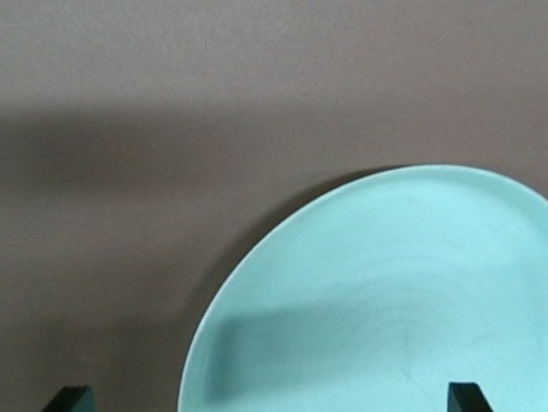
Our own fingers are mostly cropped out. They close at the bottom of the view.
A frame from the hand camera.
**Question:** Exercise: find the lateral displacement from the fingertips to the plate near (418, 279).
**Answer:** 5.5 centimeters right

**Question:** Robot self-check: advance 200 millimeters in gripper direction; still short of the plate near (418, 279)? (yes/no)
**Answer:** No

